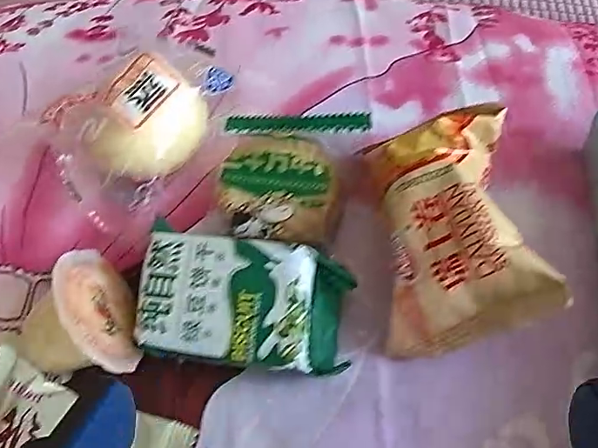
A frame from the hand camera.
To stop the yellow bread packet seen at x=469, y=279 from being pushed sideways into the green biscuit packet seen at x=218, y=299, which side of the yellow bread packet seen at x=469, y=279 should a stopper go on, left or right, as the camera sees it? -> left
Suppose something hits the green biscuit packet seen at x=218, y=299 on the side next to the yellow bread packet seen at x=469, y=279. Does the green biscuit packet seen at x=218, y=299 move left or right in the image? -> left
